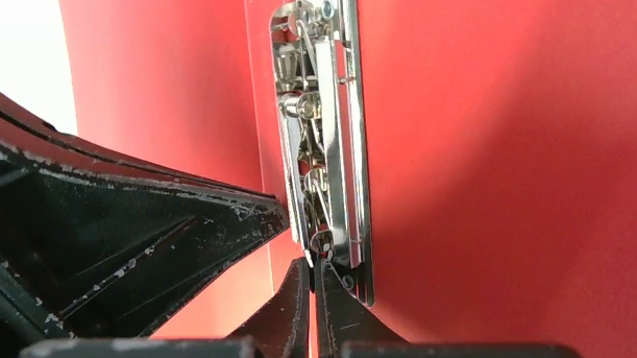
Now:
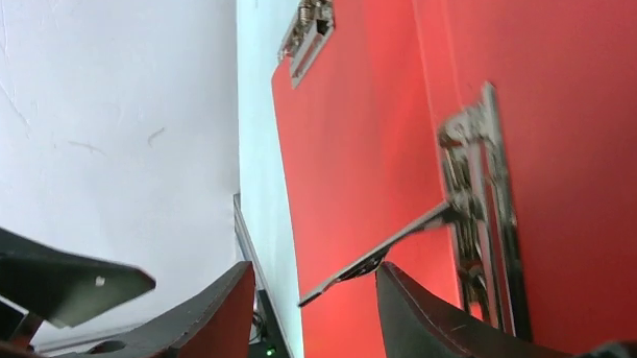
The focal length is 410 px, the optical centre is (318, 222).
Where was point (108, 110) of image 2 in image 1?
out of view
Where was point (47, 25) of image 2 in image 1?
out of view
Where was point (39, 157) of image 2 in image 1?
out of view
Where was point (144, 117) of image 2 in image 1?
out of view
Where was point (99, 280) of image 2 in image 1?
out of view
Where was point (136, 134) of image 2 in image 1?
out of view
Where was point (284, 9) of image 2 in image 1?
out of view
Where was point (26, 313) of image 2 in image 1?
out of view
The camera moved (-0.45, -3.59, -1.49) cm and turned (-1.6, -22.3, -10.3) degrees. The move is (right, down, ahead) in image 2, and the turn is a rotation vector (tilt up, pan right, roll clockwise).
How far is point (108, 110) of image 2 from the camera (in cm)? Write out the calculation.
In image 1: out of view, so can't triangulate
Estimated depth ≈ 53.9 cm
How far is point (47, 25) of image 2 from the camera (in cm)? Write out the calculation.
In image 1: out of view, so can't triangulate
Estimated depth ≈ 46.1 cm
